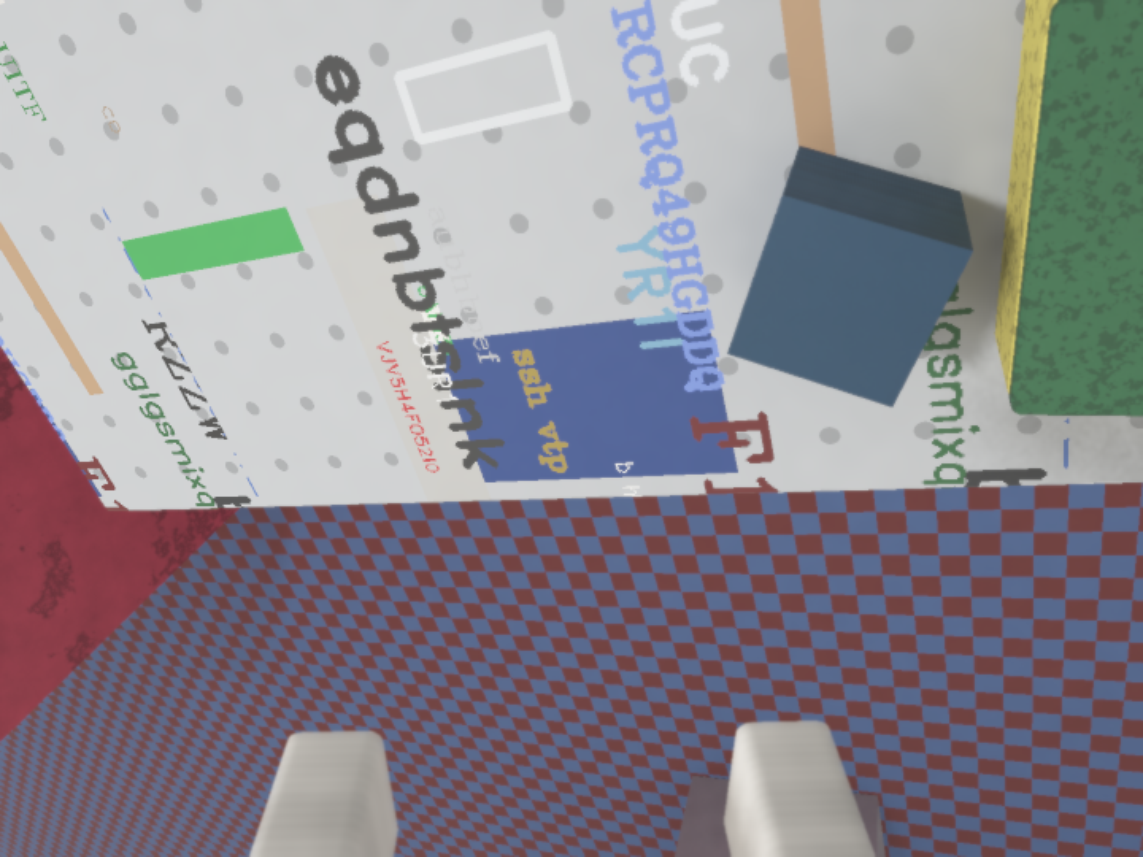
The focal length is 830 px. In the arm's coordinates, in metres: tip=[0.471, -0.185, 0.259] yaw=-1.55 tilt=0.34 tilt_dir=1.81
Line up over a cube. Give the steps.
Cube: pixel (853, 275)
Where the gripper would land: (747, 265)
Error right in the picture ≈ 0.027 m
Error up in the picture ≈ 0.018 m
Picture right, in the arm's axes = (cos(yaw), sin(yaw)) = (cos(-1.55), sin(-1.55)) = (0.021, -1.000)
Picture up, in the arm's axes = (-sin(yaw), cos(yaw)) = (1.000, 0.021)
Move = error right × picture right + error up × picture up = 0.027 × (0.021, -1.000) + 0.018 × (1.000, 0.021) = (0.019, -0.027) m
Target = tip + move = (0.471, -0.185) + (0.019, -0.027) = (0.490, -0.212) m
Distance to move = √(0.019² + (-0.027)²) = 0.033 m
Already lined up (within 0.02 m)? 0.033 ≥ 0.02, so no
